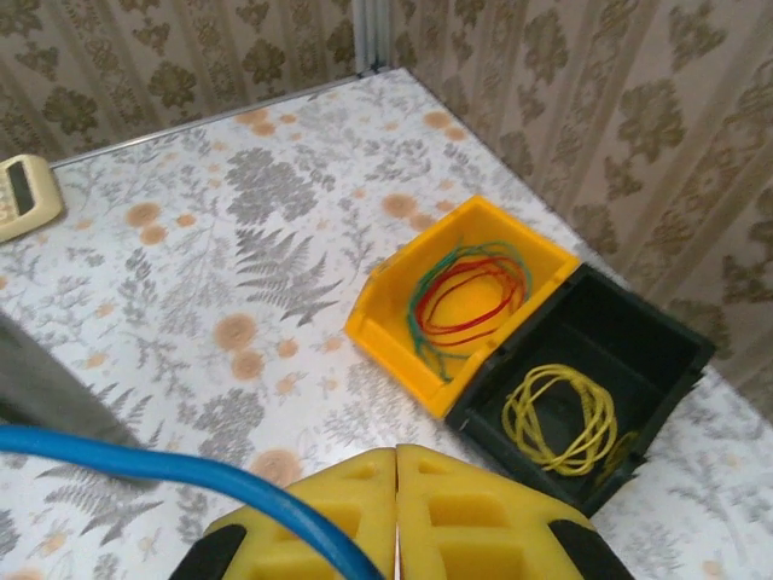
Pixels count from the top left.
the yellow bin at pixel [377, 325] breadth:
12.0 centimetres
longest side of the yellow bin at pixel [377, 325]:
18.1 centimetres
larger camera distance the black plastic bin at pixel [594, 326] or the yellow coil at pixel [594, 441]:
the black plastic bin
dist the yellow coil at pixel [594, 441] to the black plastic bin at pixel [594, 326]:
11.0 centimetres
